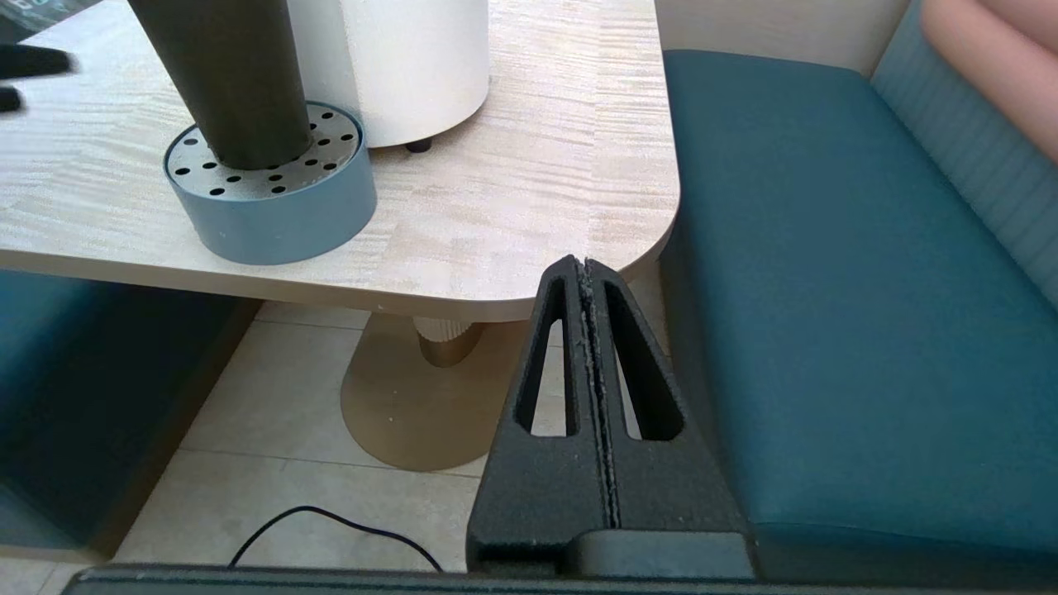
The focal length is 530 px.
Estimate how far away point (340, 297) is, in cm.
32.8
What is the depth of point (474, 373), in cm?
113.8
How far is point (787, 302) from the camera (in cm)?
73.8
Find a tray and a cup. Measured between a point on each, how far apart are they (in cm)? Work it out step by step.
Tray: at (273, 210), depth ≈ 30.3 cm
Cup: at (224, 75), depth ≈ 27.7 cm
Difference across the image ≈ 6.9 cm
Depth difference = 30.3 - 27.7 = 2.6 cm
Total distance = √(difference across the image² + depth difference²) = √(6.9² + 2.6²) = 7.4 cm
